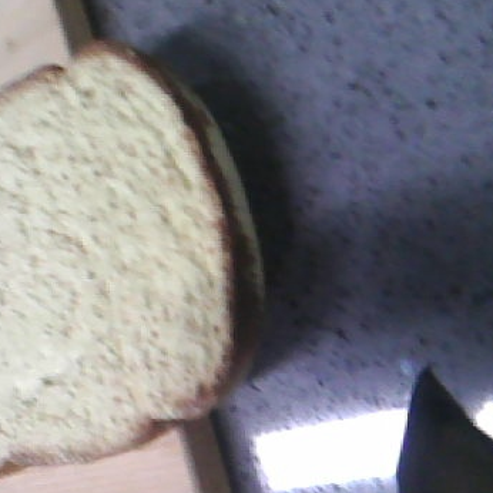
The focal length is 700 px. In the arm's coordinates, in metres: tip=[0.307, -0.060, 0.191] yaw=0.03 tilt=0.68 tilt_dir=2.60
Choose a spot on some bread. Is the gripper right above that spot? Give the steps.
Bread: pixel (69, 261)
Spot straight below the gripper: (366, 380)
Offset right in the image ≈ -0.073 m
Offset up in the image ≈ 0.033 m
Image right, in the arm's axes = (cos(yaw), sin(yaw)) = (cos(0.03), sin(0.03)) = (1.000, 0.030)
Image up, in the arm's axes = (-sin(yaw), cos(yaw)) = (-0.030, 1.000)
Move = offset right × image right + offset up × image up = -0.073 × (1.000, 0.030) + 0.033 × (-0.030, 1.000) = (-0.074, 0.031) m
New position = tip + move = (0.307, -0.060) + (-0.074, 0.031) = (0.233, -0.029) m
Distance to move = √((-0.074)² + 0.031²) = 0.080 m
Lined up (within 0.02 m)? 0.080 ≥ 0.02, so no
